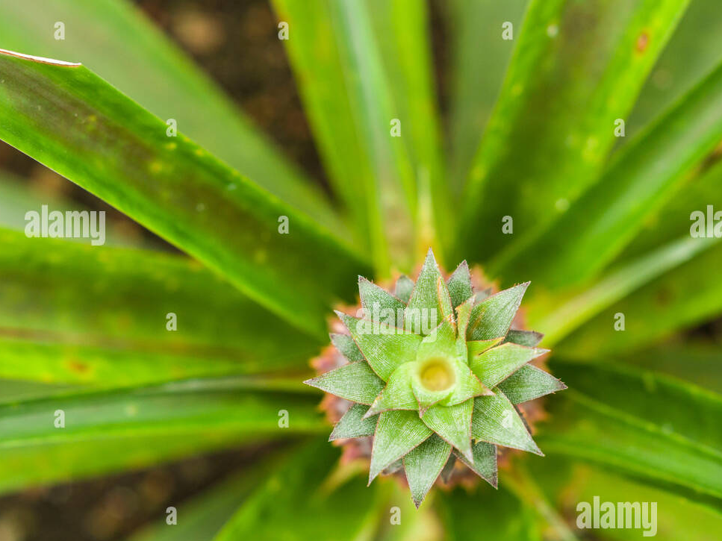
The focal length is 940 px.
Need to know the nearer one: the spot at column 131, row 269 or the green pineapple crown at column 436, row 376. the green pineapple crown at column 436, row 376
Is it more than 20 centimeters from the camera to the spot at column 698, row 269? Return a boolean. true
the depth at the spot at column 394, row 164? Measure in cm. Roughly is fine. 37 centimeters
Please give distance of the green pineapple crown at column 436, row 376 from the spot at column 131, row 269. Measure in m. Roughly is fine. 0.14 meters
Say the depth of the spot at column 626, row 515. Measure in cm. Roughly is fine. 44 centimeters
